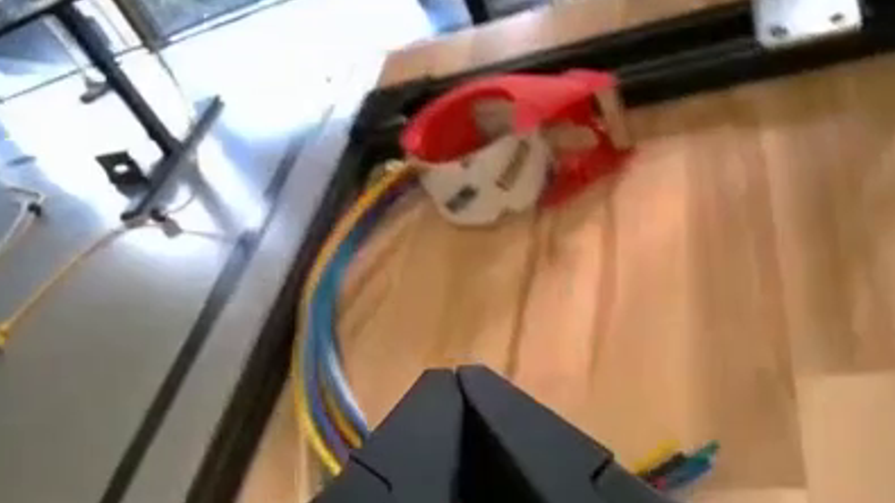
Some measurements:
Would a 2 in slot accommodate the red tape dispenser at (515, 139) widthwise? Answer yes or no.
no
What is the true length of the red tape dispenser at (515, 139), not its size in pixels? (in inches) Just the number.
4.9
